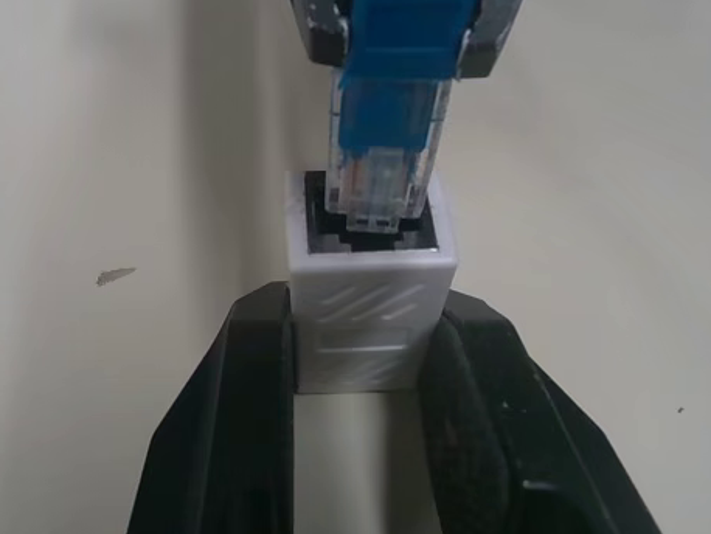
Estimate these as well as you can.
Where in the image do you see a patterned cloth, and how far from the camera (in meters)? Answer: not in this picture
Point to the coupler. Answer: (373,295)
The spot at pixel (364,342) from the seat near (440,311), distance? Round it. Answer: seat not visible
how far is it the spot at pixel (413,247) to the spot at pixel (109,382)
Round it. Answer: 0.05 metres
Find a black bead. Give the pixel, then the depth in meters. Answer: can't see any black bead
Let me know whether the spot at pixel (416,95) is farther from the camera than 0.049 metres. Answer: yes
